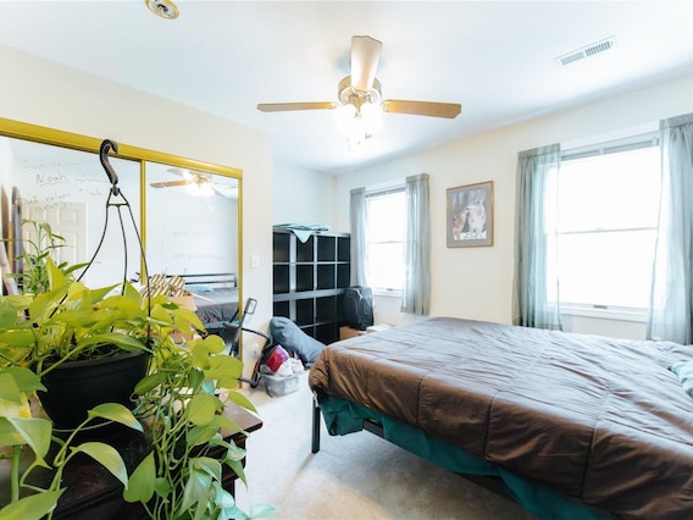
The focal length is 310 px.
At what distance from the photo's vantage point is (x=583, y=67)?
2.14 meters

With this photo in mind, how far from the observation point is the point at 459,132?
3275mm

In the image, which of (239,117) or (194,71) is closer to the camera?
(194,71)

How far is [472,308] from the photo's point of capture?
338 centimetres

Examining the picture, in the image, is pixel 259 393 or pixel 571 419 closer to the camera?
pixel 571 419

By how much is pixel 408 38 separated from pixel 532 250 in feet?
6.76

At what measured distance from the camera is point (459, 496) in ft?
5.46

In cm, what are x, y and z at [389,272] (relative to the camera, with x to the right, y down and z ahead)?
(60, 18, 432)

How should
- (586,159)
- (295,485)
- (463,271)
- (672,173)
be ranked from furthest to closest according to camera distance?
(463,271) → (586,159) → (672,173) → (295,485)

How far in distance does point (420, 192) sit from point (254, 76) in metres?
2.19

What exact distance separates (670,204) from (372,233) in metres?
2.98

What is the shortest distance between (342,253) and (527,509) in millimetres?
3626

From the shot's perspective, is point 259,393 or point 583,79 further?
point 259,393

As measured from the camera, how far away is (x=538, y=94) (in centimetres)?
251

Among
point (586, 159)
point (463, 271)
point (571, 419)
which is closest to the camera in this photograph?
point (571, 419)

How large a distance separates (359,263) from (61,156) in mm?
3158

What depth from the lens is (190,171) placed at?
2783 mm

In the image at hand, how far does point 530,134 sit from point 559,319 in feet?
5.69

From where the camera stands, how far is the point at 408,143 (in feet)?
11.7

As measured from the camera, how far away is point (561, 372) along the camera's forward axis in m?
1.58

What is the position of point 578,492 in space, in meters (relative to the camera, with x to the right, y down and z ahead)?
(0.81, 0.81, 1.08)

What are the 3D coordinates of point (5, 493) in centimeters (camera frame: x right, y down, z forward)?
(-51, 35, 48)

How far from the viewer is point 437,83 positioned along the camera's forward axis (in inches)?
92.0
